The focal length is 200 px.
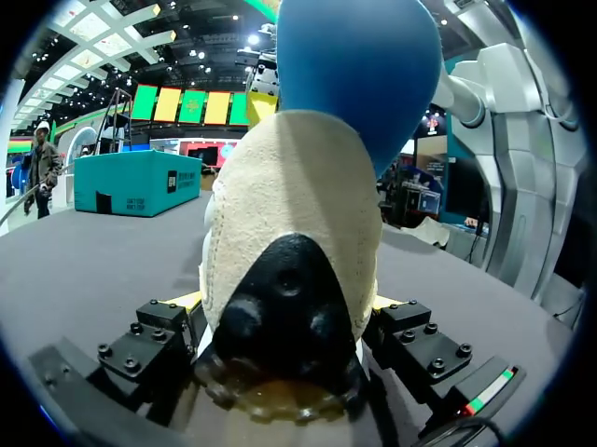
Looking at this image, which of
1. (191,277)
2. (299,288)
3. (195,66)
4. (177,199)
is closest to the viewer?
(299,288)

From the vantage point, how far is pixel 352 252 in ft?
0.198

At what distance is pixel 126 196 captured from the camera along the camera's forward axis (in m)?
0.309

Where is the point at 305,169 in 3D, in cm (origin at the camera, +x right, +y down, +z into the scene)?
(0.4, -1.6, 6.0)

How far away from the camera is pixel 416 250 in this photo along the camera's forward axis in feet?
1.039

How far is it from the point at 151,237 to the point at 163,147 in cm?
584.4

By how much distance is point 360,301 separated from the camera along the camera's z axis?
62 millimetres

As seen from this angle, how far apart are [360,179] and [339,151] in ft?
0.038

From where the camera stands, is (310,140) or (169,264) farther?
(169,264)

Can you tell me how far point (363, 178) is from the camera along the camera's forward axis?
62 millimetres

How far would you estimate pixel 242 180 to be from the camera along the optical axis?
0.198 ft

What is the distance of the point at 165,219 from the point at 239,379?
38.4cm

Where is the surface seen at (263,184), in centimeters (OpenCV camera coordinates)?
(-0.9, -1.2, 5.9)

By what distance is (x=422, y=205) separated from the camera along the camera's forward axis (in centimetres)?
391.2

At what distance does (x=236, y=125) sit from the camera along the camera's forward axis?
4.629 m

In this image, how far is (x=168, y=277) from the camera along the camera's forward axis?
0.509 ft

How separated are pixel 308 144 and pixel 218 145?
540.3 centimetres

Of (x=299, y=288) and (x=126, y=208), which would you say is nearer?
(x=299, y=288)

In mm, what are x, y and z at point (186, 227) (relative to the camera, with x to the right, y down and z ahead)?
(-187, 8, 312)

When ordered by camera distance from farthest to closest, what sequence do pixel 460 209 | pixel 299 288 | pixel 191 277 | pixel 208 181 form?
pixel 208 181
pixel 460 209
pixel 191 277
pixel 299 288

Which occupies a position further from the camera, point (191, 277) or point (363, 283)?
point (191, 277)

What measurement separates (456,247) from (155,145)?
653.3 cm

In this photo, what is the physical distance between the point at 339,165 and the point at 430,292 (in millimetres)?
201
